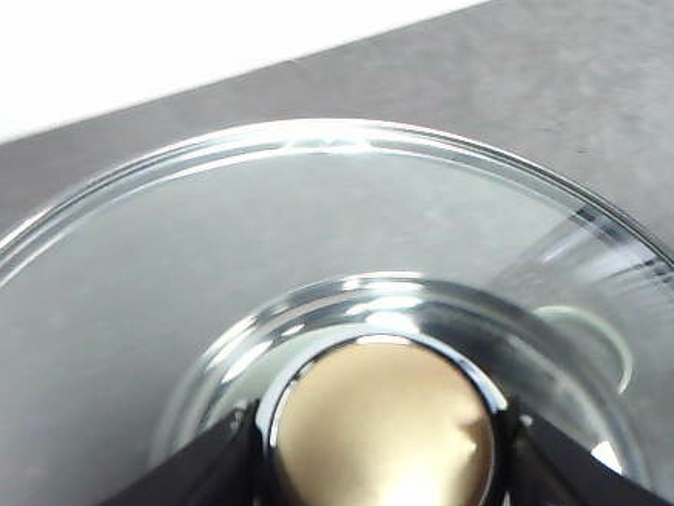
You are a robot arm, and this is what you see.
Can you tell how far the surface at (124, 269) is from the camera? roughly 54.6 centimetres
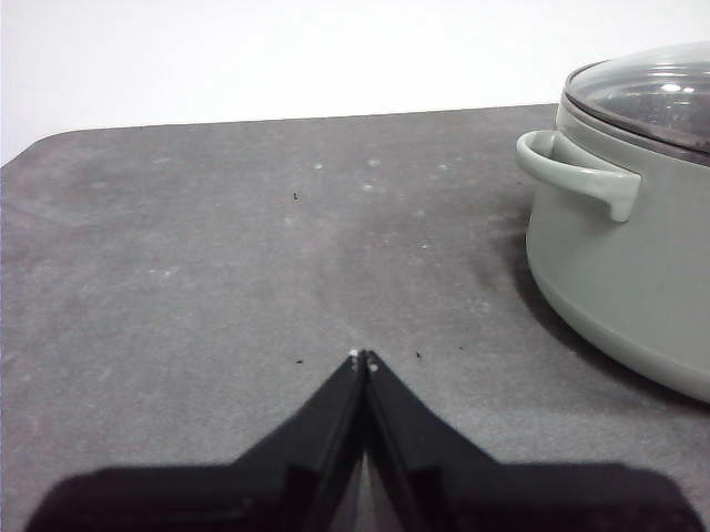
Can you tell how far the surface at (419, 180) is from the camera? roughly 55.0 centimetres
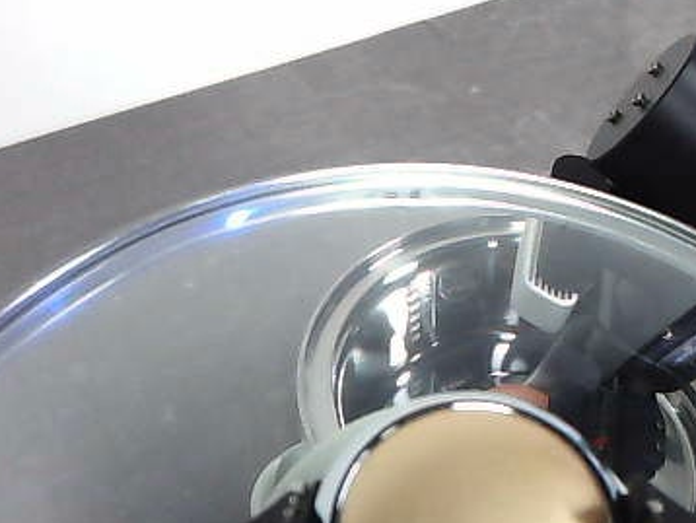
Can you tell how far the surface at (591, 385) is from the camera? roughly 22.3 centimetres
